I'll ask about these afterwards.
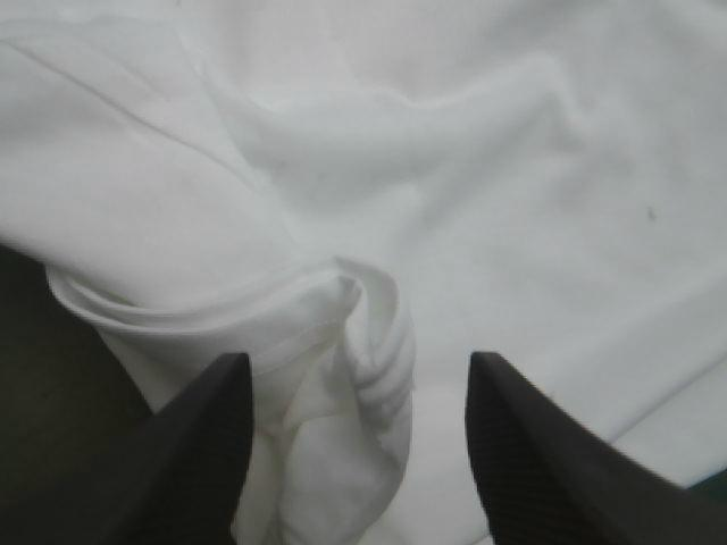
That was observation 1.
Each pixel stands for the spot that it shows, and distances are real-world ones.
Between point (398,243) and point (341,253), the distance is 23 mm.
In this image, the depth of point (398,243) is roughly 193 mm.
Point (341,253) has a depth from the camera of 181 mm.
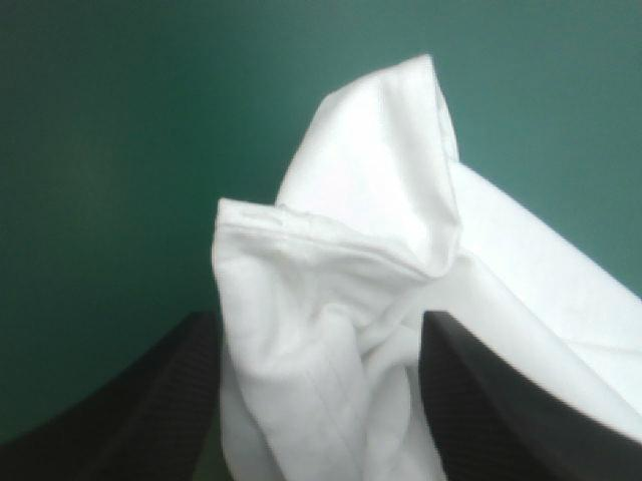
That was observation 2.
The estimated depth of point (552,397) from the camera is 81 mm.
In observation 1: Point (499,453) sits 98 mm from the camera.
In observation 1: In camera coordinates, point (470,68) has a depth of 194 mm.
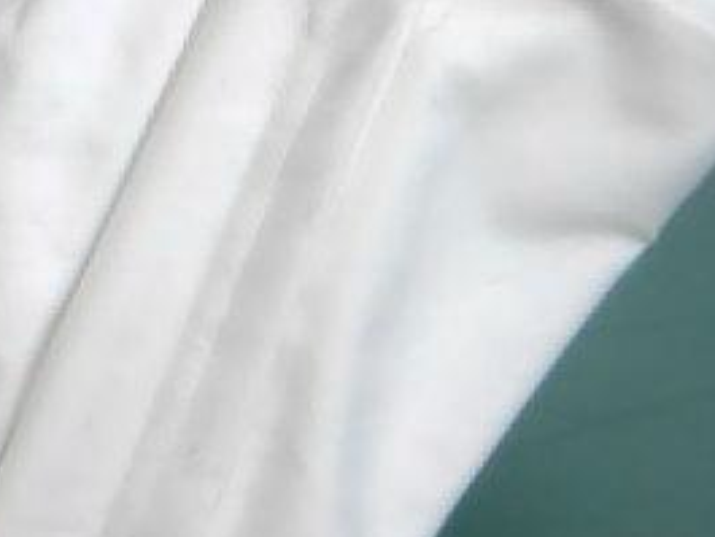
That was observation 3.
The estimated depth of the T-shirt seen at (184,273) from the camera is 291 mm.
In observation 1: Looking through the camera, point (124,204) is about 154 mm away.
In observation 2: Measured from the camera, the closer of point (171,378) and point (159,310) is point (171,378).
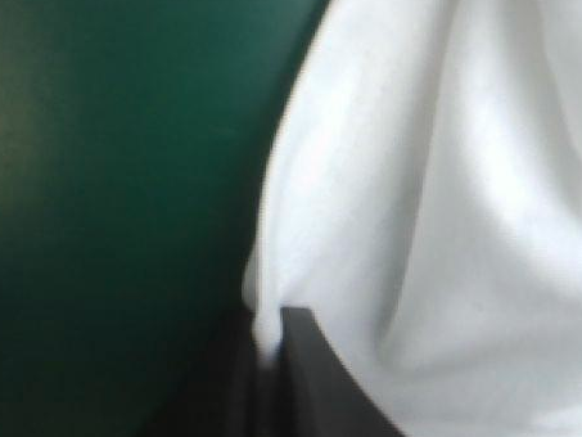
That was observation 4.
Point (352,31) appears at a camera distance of 103 mm.
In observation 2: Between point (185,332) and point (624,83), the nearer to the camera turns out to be point (185,332).
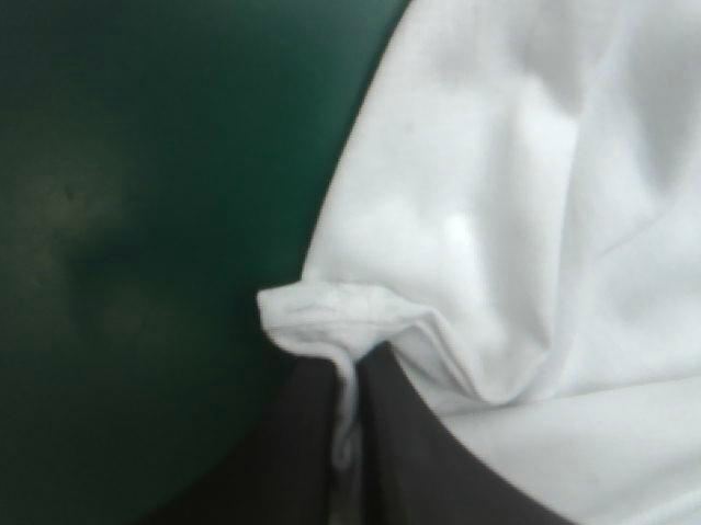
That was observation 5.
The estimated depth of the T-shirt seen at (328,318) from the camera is 112 mm.
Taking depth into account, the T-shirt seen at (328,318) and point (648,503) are 99 mm apart.
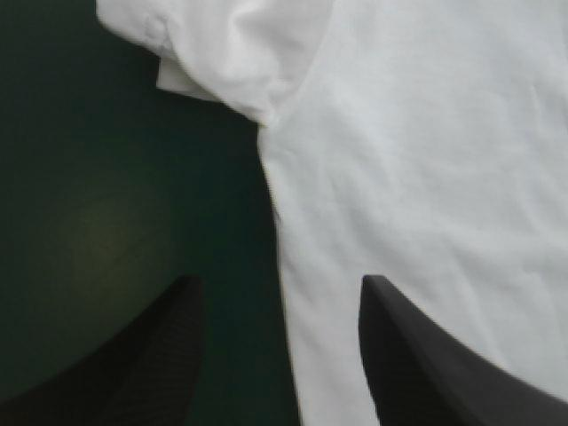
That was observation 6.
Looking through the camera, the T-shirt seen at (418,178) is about 190 mm away.
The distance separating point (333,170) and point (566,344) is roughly 132 mm.
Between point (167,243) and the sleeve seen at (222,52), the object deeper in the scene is point (167,243).
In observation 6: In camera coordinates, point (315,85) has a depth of 183 mm.
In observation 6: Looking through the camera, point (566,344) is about 199 mm away.
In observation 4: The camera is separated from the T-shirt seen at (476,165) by 113 mm.
